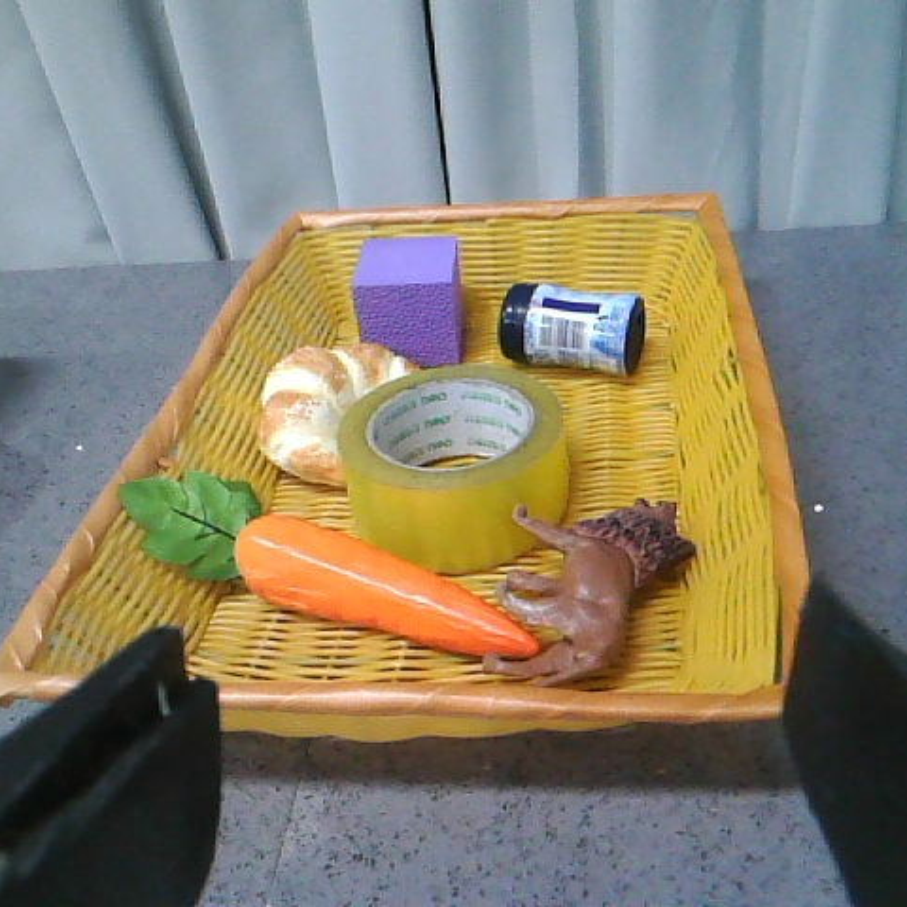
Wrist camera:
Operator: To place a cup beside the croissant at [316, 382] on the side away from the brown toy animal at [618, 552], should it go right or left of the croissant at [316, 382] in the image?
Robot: Left
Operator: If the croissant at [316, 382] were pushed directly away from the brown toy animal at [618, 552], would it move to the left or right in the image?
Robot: Left
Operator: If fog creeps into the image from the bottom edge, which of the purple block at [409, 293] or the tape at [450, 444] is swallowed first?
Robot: The tape
